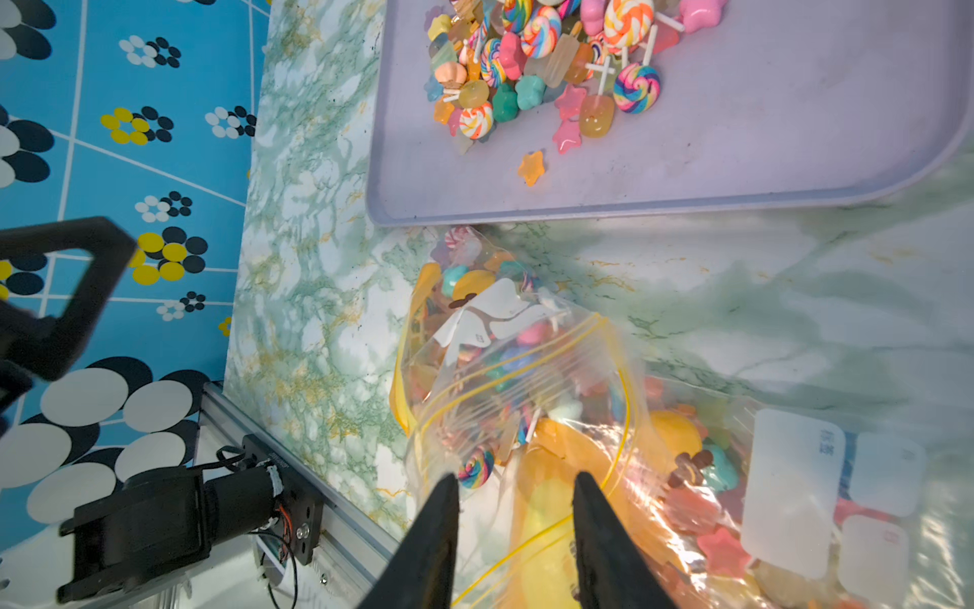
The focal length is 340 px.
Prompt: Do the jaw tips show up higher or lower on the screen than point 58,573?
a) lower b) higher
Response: b)

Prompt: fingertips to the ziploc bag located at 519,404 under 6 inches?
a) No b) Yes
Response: b)

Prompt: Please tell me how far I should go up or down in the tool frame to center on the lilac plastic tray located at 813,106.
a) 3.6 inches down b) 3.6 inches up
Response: b)

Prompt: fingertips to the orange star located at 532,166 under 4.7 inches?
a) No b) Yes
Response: a)

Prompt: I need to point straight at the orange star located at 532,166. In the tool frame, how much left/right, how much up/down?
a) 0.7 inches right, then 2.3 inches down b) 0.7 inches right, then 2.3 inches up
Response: b)

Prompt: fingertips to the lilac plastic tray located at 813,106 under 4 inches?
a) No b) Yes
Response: a)

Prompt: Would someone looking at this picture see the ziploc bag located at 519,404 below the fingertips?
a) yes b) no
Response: b)

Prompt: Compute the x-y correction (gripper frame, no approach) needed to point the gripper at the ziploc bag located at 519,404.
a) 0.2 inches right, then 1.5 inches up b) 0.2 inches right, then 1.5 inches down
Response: b)

